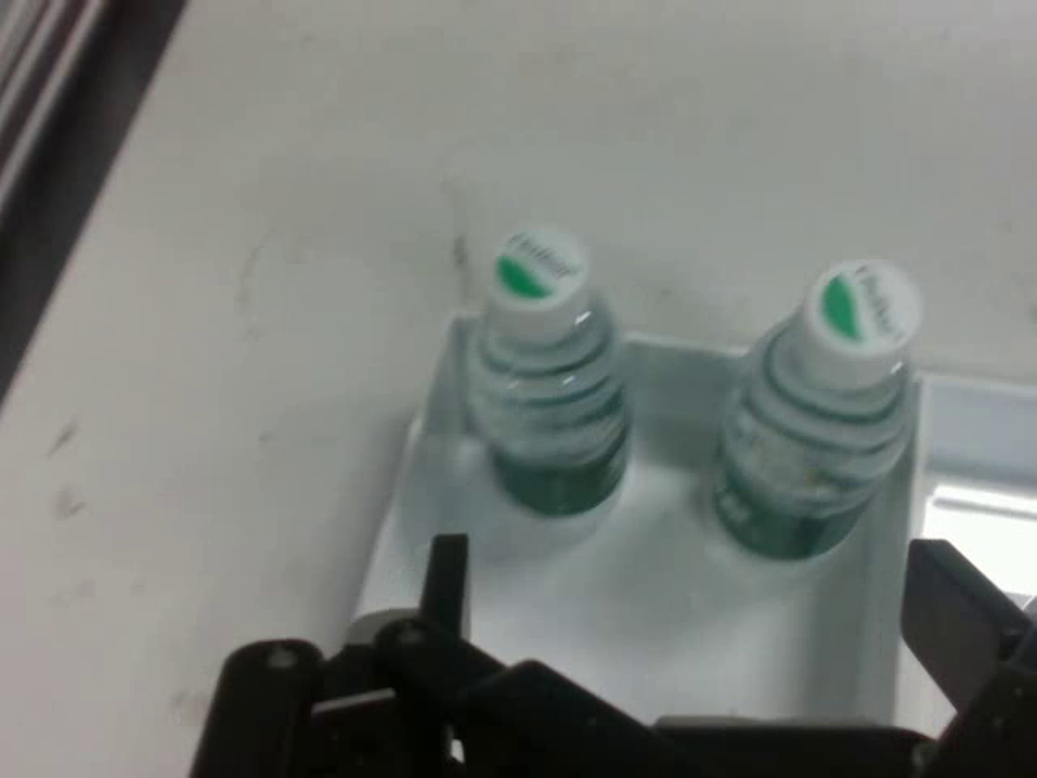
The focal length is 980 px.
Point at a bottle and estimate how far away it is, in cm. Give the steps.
Position in the image: (819, 414)
Edge pixels: (743, 373), (905, 443)
Size in pixels = sqrt((905 - 743)^2 + (443 - 373)^2) = 176 px
True size ≈ 5.7 cm
Depth = focal length * true size / size in pixels = 980 * 5.7 / 176 = 31.7 cm
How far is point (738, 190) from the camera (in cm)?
50.8
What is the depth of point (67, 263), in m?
0.555
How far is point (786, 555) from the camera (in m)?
0.387
